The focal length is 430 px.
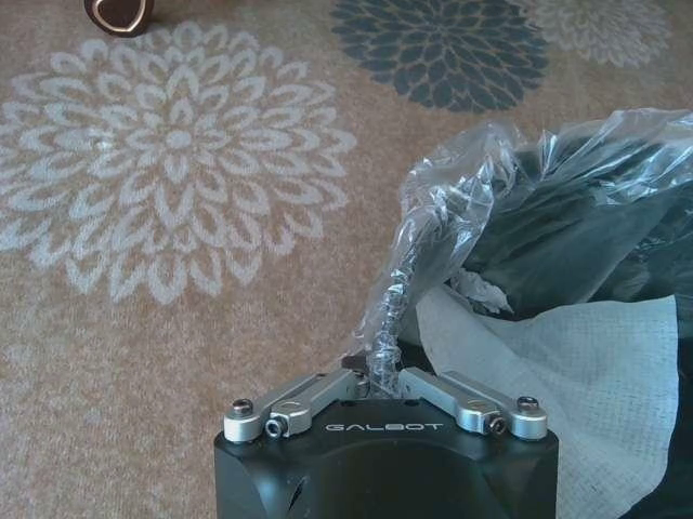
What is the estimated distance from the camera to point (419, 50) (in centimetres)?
68.7

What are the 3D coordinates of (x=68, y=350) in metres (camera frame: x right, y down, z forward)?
(-0.274, 0.083, 0.414)

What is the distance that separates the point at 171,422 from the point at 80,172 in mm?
314

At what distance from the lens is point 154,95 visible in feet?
1.854

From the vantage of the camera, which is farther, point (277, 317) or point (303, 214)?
point (303, 214)

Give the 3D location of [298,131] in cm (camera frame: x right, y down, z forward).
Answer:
(-6.9, -18.2, 57.7)

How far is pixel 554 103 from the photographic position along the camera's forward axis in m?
0.683

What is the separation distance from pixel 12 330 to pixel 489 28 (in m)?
0.817

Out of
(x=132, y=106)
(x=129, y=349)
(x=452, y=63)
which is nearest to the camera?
(x=129, y=349)

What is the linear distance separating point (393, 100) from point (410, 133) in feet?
0.215

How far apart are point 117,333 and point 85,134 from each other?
0.872ft

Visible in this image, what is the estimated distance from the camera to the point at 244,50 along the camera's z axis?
62.7cm

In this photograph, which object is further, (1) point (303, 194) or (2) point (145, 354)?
(1) point (303, 194)

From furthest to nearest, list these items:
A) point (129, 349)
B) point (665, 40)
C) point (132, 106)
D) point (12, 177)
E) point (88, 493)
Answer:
1. point (665, 40)
2. point (132, 106)
3. point (12, 177)
4. point (129, 349)
5. point (88, 493)

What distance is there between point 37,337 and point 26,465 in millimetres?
115

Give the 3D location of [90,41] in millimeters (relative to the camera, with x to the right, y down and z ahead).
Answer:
(-359, -312, 588)

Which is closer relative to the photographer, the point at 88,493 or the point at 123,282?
the point at 88,493

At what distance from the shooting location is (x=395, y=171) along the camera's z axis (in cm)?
57.5

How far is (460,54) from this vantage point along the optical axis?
27.53 inches

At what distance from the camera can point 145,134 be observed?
53.7 centimetres

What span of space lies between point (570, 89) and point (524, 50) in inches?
4.12

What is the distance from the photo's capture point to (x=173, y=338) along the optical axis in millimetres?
435

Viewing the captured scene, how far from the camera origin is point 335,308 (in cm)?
47.7
